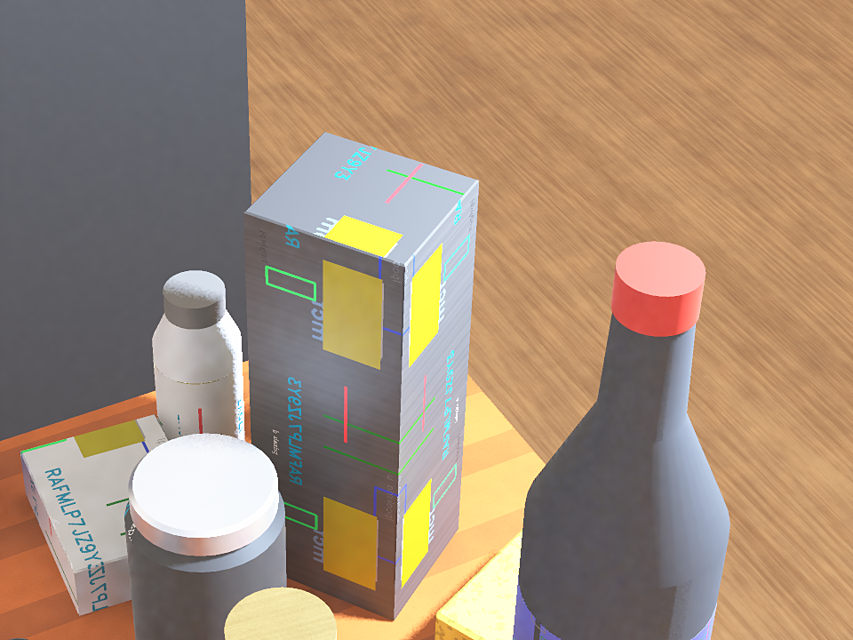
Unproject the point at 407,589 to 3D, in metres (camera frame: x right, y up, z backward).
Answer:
(-0.009, -0.128, -0.930)

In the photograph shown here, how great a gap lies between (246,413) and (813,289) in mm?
1520

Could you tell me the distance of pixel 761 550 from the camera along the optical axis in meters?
2.087

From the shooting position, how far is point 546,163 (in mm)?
2636

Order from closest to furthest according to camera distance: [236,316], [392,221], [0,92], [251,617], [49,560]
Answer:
[251,617] < [392,221] < [49,560] < [0,92] < [236,316]

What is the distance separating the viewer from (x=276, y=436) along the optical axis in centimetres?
88.9

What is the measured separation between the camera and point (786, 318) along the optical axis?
2.394m

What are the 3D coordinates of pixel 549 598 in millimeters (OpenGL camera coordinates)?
(45, -102, -717)

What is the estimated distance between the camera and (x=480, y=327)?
2.362 m

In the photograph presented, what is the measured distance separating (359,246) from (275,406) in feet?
0.365

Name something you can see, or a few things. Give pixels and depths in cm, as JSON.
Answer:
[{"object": "bottle", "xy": [198, 360], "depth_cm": 95.5}, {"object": "box", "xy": [362, 363], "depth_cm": 83.6}]

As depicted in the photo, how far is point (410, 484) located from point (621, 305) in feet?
0.841

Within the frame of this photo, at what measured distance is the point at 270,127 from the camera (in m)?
2.681

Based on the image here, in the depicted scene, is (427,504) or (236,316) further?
(236,316)

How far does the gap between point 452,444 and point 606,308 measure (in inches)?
58.66

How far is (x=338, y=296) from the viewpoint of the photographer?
820 mm

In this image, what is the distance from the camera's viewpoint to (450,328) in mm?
867
